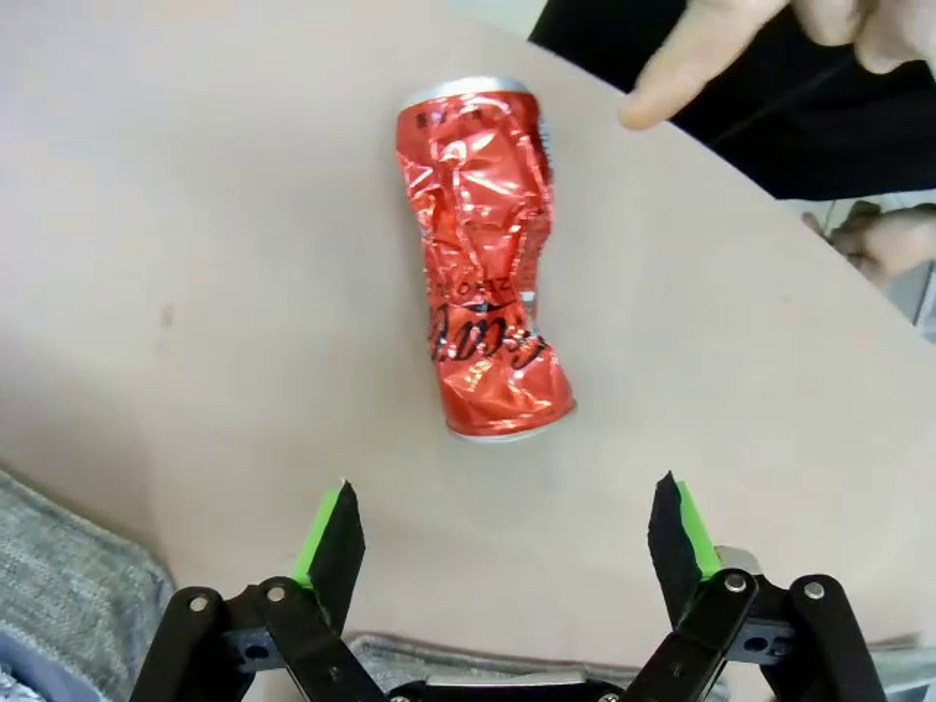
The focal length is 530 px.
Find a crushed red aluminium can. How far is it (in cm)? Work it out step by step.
Position in the image: (484, 263)
Edge pixels: (459, 80), (519, 433)
Span in the image = √((519 − 459)² + (433 − 80)²) = 358 px
Actual span ≈ 12.3 cm
Depth = focal length × actual span ÷ span in the image = 530 × 12.3 ÷ 358 = 18.2 cm
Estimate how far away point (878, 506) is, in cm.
31.3
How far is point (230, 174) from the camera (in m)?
0.193
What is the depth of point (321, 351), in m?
0.213
